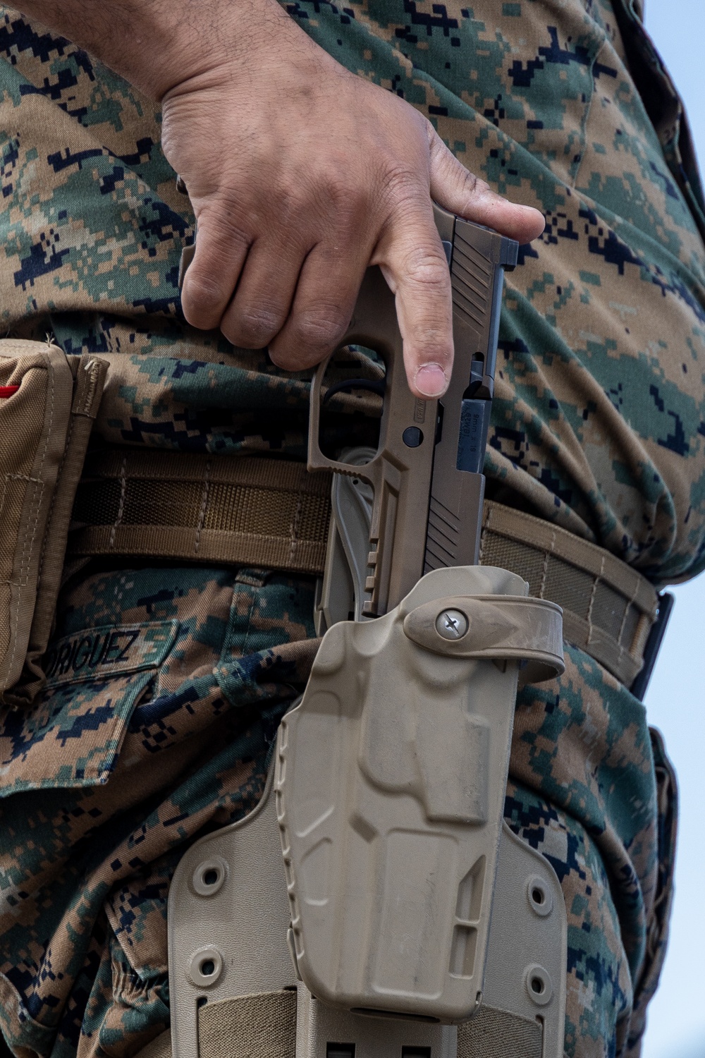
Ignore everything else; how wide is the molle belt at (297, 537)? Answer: 4.8 cm
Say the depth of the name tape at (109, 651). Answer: 78.7 cm
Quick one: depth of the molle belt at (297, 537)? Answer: 79.7 cm
